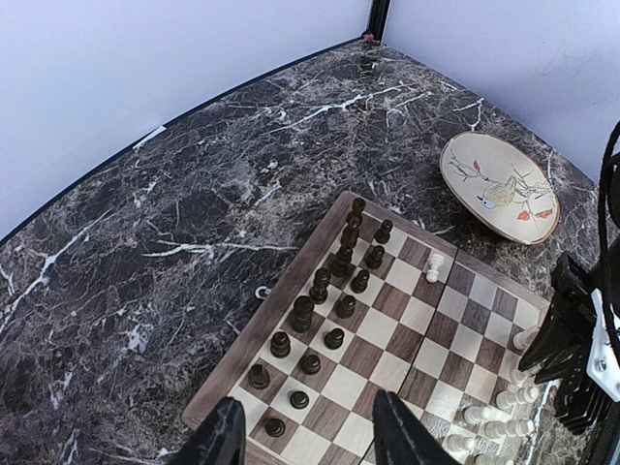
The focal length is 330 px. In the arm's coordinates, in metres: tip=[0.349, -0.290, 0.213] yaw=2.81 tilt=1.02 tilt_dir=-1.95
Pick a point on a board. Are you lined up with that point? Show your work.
Board: at (429, 343)
Spot straight below the gripper: (292, 425)
Offset right in the picture: about 0.125 m
Offset up in the picture: about 0.066 m
Picture right, in the arm's axes = (cos(yaw), sin(yaw)) = (cos(2.81), sin(2.81)) = (-0.946, 0.326)
Picture up, in the arm's axes = (-sin(yaw), cos(yaw)) = (-0.326, -0.946)
Move = offset right * picture right + offset up * picture up = 0.125 * (-0.946, 0.326) + 0.066 * (-0.326, -0.946) = (-0.140, -0.022) m
Goal = tip + move = (0.349, -0.290) + (-0.140, -0.022) = (0.209, -0.312) m
Distance to move = sqrt((-0.140)^2 + (-0.022)^2) = 0.142 m
Lined up (within 0.02 m)? 0.142 >= 0.02, so no
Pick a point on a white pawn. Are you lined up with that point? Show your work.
White pawn: at (436, 261)
Spot straight below the gripper: (292, 425)
Offset right in the picture: about 0.147 m
Offset up in the picture: about 0.150 m
Picture right, in the arm's axes = (cos(yaw), sin(yaw)) = (cos(2.81), sin(2.81)) = (-0.946, 0.326)
Picture up, in the arm's axes = (-sin(yaw), cos(yaw)) = (-0.326, -0.946)
Move = offset right * picture right + offset up * picture up = 0.147 * (-0.946, 0.326) + 0.150 * (-0.326, -0.946) = (-0.188, -0.094) m
Goal = tip + move = (0.349, -0.290) + (-0.188, -0.094) = (0.161, -0.384) m
Distance to move = sqrt((-0.188)^2 + (-0.094)^2) = 0.210 m
Lined up (within 0.02 m)? 0.210 >= 0.02, so no
